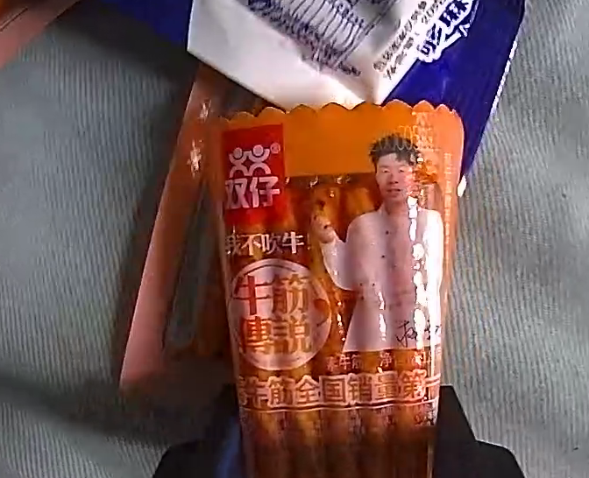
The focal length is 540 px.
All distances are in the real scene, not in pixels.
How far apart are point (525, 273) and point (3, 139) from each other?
13.6 cm

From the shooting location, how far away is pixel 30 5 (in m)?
0.130

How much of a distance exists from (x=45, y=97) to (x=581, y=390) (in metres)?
0.154

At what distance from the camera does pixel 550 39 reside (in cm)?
12.1

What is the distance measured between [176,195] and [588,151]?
9.9cm

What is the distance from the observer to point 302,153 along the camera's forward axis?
0.325ft

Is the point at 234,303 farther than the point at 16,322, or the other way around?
the point at 16,322

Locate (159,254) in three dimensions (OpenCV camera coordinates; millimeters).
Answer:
(-31, 3, 126)

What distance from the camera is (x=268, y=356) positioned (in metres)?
0.101

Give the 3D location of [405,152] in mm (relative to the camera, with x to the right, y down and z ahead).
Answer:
(20, -15, 97)

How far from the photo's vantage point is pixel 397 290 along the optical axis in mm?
98

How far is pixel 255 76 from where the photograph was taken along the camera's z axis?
0.376 ft

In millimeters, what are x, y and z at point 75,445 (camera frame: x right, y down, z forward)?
(-58, 53, 129)

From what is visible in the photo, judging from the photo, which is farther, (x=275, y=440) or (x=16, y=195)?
(x=16, y=195)

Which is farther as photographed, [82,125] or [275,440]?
[82,125]

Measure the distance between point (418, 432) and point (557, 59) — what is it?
0.309 ft

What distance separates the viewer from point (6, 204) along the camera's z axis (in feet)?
0.428

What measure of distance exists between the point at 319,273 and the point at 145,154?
56mm

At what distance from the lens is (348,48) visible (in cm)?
10.9

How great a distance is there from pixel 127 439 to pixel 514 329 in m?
0.098

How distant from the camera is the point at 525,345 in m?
0.121
